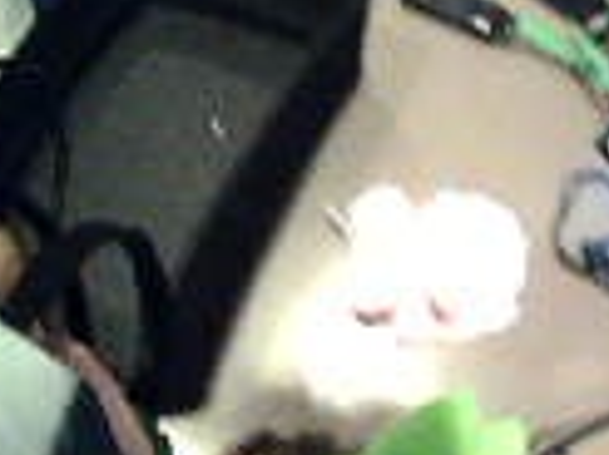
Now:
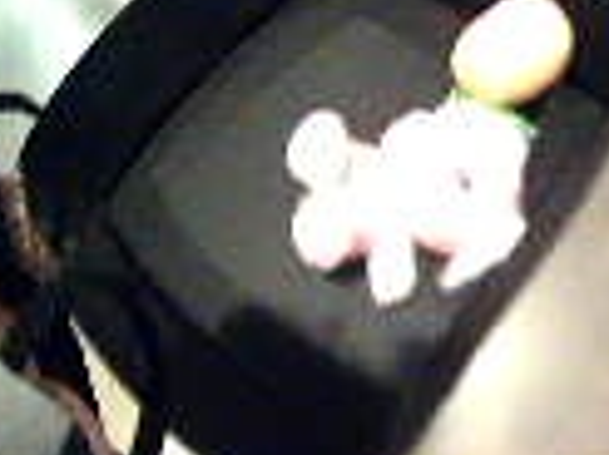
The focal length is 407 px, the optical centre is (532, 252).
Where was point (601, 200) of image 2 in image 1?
[368, 148]
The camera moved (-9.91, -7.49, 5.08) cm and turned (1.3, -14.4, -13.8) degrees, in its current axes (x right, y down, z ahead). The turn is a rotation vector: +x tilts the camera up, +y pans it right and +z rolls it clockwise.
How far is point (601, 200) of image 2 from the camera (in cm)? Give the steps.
In image 1: (368, 148)
Lens distortion: too large to triangulate
Depth by eye: about 35.9 cm
